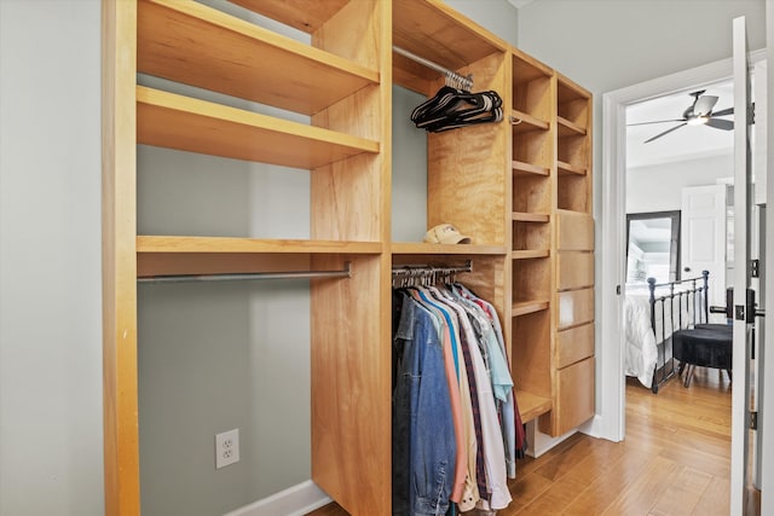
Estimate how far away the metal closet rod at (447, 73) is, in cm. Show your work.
Edges: (392, 50), (473, 84)
True size ≈ 41.8 cm
Size in pixels = sqrt((473 - 392)^2 + (84 - 50)^2) = 88 px
Focal length ≈ 410 px
Depth = focal length * true size / size in pixels = 410 * 41.8 / 88 = 194.8 cm
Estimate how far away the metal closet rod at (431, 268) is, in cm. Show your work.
Edges: (392, 271), (472, 266)
True size ≈ 37.7 cm
Size in pixels = sqrt((472 - 392)^2 + (271 - 266)^2) = 80 px
Depth = focal length * true size / size in pixels = 410 * 37.7 / 80 = 193.2 cm
